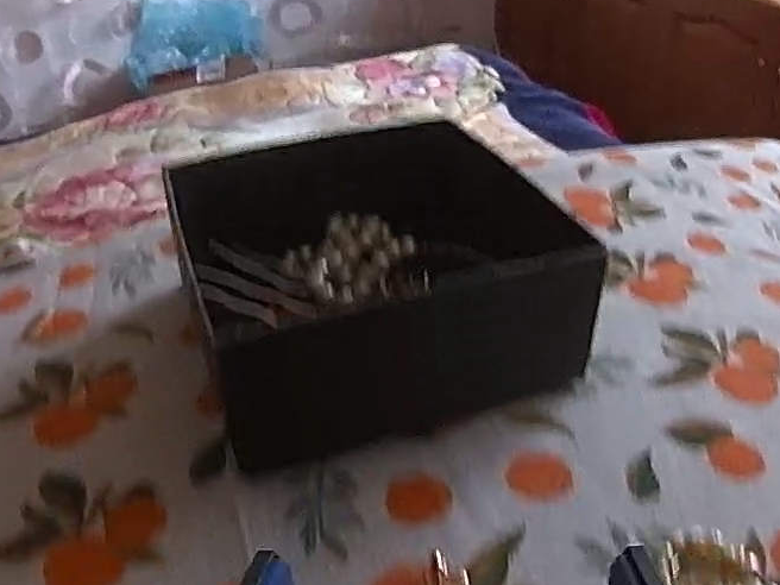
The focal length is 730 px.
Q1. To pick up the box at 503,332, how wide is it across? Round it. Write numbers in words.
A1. Fourteen centimetres.

